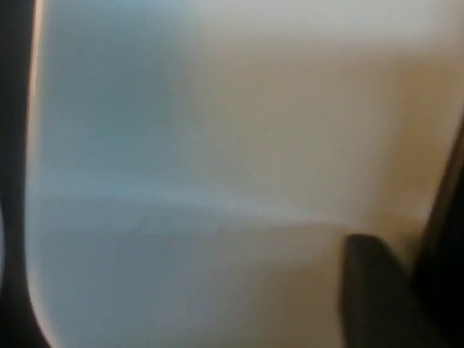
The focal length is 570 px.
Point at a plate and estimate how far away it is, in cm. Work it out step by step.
Pixel: (222, 83)
Edges: (29, 121), (457, 121)
Apparent size = 457 - 29 = 428 px
Actual size ~ 8.1 cm
Distance from the camera = focal length * actual size / apparent size = 570 * 8.1 / 428 = 10.8 cm
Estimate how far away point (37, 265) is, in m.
0.12
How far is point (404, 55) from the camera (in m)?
0.11
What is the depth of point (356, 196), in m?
0.12
